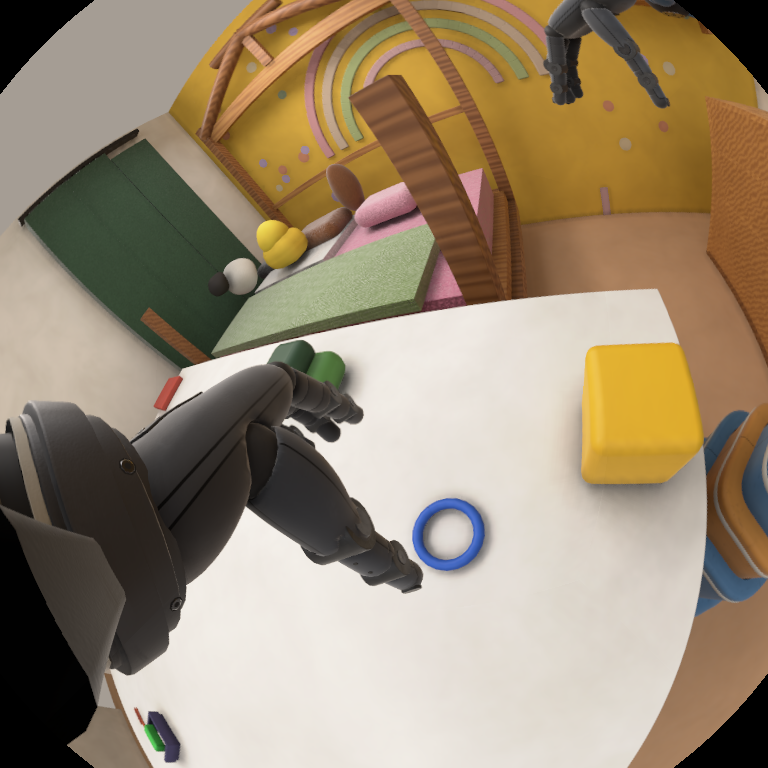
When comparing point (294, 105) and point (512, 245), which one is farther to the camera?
point (294, 105)

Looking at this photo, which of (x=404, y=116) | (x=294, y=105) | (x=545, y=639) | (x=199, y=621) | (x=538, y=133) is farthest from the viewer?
(x=294, y=105)

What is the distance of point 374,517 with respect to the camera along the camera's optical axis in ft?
1.074

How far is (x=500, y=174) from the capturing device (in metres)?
1.366

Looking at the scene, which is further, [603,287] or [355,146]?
[355,146]

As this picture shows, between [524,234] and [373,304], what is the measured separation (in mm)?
1556

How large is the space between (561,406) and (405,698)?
0.366 metres

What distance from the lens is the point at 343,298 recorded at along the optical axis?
1.013 m

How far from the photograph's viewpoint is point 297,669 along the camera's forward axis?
234 millimetres

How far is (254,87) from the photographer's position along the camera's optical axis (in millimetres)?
1092

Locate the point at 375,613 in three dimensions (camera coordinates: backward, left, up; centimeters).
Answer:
(-25.1, 0.9, -25.5)

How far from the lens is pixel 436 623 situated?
0.714 feet

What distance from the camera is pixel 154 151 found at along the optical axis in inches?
49.28

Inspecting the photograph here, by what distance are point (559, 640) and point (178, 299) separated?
241.0 centimetres

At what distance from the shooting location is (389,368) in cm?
46.3

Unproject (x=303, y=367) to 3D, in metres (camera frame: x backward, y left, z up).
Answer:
(-0.461, 0.132, 0.027)

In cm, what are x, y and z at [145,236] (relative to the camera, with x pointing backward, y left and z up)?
(-140.0, 172.9, 106.9)

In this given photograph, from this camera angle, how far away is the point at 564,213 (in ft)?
5.095

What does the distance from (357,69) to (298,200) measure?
1294 millimetres

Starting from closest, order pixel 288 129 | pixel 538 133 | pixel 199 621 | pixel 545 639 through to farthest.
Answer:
pixel 545 639, pixel 199 621, pixel 538 133, pixel 288 129

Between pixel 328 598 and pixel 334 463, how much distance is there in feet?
0.635

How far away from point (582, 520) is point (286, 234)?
6.004 ft

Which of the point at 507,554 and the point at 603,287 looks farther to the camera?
the point at 603,287
